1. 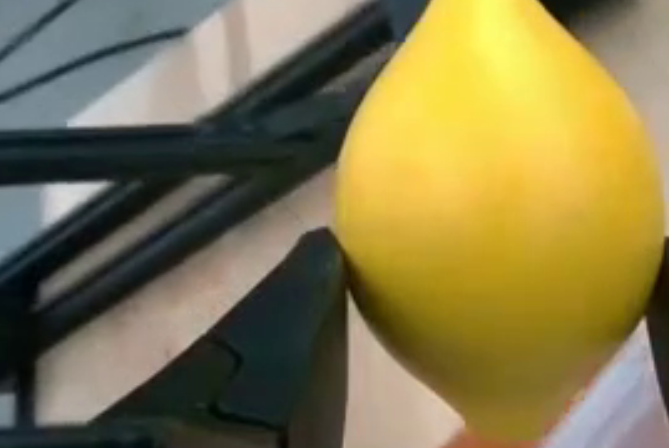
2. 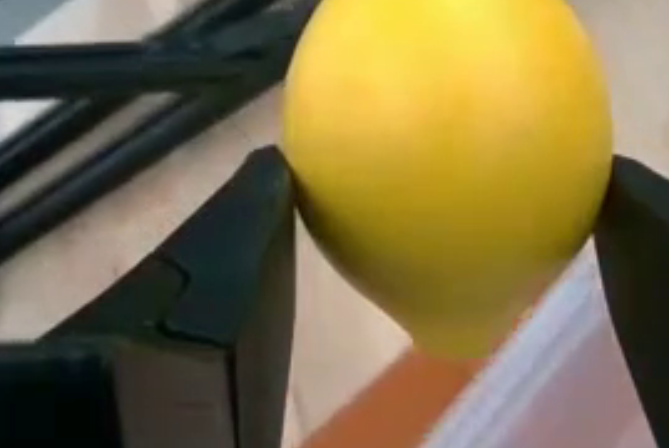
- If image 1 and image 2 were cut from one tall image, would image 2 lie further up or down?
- down
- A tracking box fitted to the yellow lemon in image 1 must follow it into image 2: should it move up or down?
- up
